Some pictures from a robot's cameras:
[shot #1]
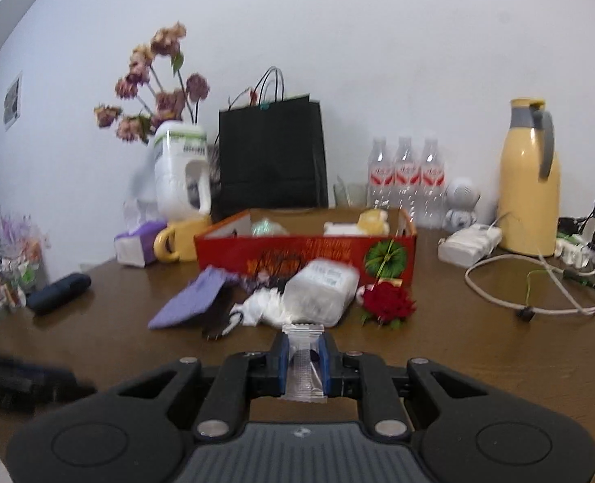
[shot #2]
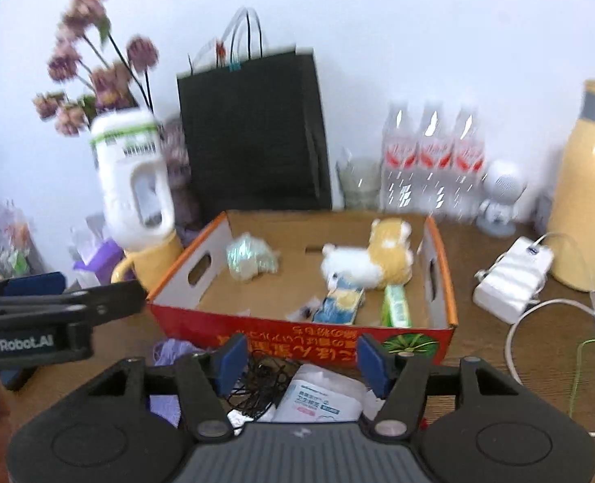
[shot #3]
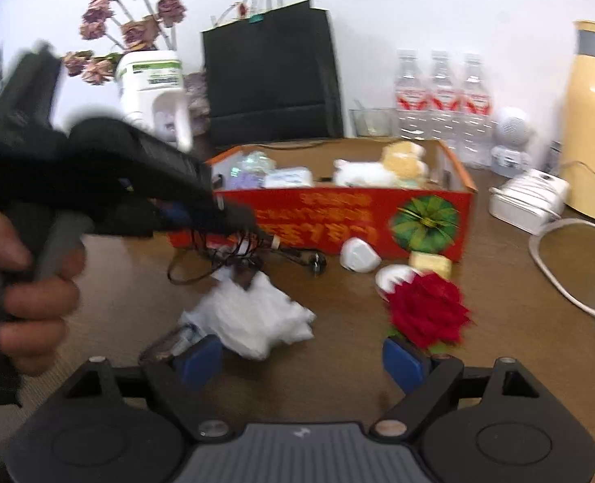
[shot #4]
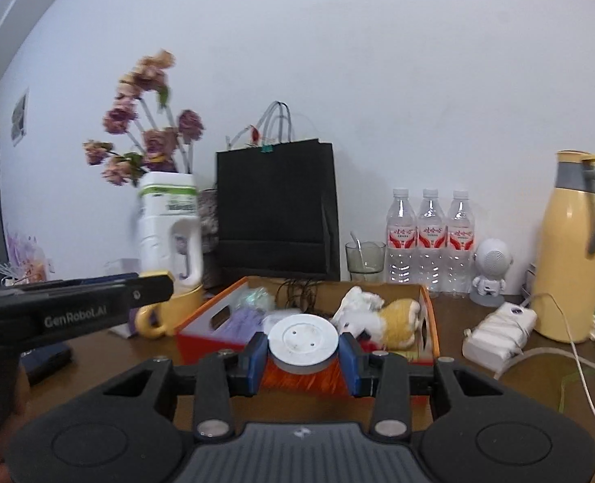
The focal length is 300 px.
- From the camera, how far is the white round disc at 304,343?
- 13.7 cm
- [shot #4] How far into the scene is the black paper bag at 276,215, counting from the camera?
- 60.9 cm
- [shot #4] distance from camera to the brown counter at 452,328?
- 45.3 cm
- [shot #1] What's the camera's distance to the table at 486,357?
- 22.6 cm
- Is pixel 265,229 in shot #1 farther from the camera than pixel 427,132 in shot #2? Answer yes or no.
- yes
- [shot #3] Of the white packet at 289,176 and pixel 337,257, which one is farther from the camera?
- the white packet at 289,176
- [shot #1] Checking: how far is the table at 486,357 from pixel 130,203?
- 66.1 cm
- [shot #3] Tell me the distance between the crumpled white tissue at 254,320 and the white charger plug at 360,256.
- 10.8 cm
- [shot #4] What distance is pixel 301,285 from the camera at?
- 53.8 cm
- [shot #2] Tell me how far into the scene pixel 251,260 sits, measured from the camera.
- 41.9 cm
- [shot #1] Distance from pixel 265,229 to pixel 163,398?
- 50.8 cm
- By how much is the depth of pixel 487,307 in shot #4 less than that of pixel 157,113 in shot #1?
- 12.9 cm
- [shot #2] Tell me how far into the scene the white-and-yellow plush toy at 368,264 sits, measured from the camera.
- 36.7 cm
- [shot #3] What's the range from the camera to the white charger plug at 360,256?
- 25.2 cm
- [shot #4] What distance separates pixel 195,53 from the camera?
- 71.4 cm
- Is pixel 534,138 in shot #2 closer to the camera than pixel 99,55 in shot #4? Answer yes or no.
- yes
